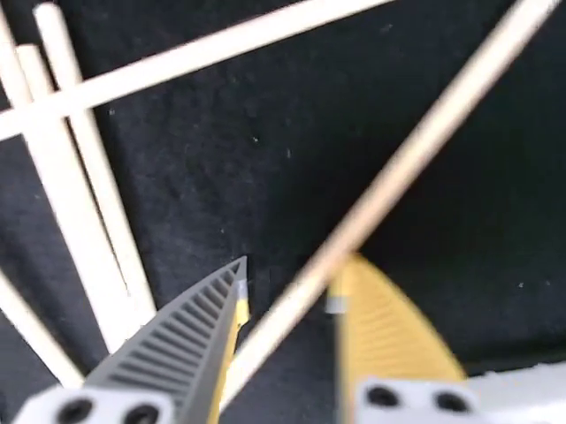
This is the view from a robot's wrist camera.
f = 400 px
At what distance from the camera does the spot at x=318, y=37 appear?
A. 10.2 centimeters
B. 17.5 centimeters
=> A
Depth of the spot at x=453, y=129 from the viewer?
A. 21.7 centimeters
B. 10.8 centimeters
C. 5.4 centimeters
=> B
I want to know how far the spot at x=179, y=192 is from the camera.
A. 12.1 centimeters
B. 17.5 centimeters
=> A
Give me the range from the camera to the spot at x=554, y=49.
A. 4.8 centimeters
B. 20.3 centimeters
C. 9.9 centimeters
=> C
